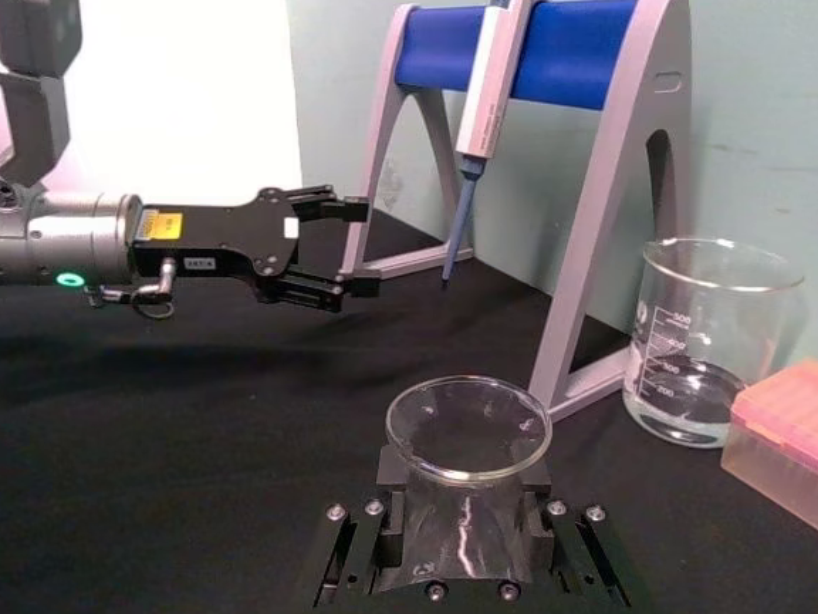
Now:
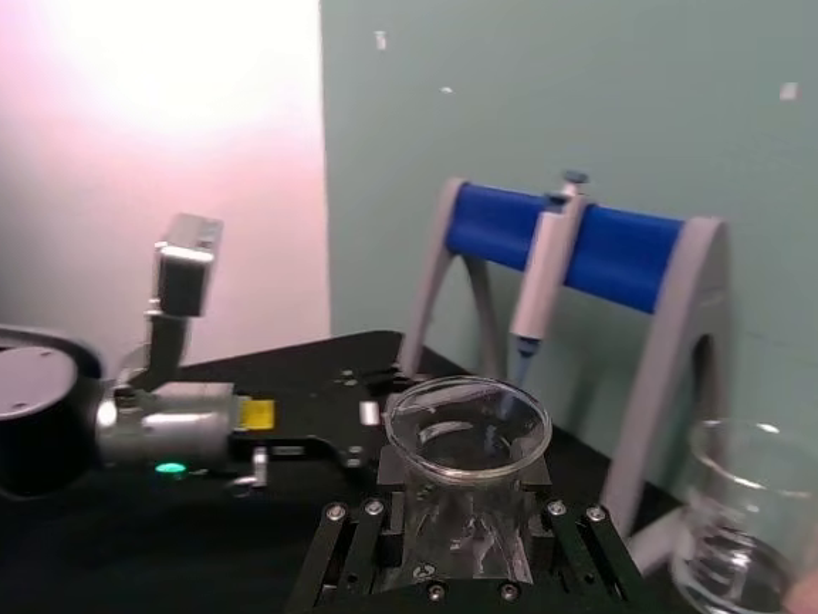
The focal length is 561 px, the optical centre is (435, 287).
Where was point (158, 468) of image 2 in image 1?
[55, 279]
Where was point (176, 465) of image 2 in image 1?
[74, 276]
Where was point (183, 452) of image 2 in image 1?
[80, 261]
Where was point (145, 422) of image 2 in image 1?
[31, 226]
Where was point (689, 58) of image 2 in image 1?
out of view
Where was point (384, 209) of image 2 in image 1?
[346, 74]
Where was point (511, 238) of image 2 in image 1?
[459, 57]
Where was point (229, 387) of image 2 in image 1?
[128, 195]
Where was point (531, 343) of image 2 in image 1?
[475, 162]
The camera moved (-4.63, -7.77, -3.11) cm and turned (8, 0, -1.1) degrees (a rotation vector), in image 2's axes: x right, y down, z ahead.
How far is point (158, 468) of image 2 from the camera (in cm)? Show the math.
In image 1: (55, 279)
Lens distortion: small
With the camera's turn undone = (55, 279) rotated by (-8, 0, 1.1) degrees = (52, 350)
Disparity in y = 350 - 468 = -118 px
Pixels from centre = 350 - 287 = 63 px
Depth = (focal length * move down - pixels from centre * move ahead) / disparity = (561 * (-7.77) - 63 * (-3.11)) / (-118) = (-4358.97 - (-195.93)) / (-118) = -4163.04 / (-118) = 35.3 cm
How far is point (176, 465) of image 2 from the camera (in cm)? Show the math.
In image 1: (74, 276)
Lens distortion: small
With the camera's turn undone = (74, 276) rotated by (-8, 0, 1.1) degrees = (71, 348)
Disparity in y = 348 - 465 = -117 px
Pixels from centre = 348 - 287 = 61 px
Depth = (focal length * move down - pixels from centre * move ahead) / disparity = (561 * (-7.77) - 61 * (-3.11)) / (-117) = (-4358.97 - (-189.71)) / (-117) = -4169.26 / (-117) = 35.6 cm
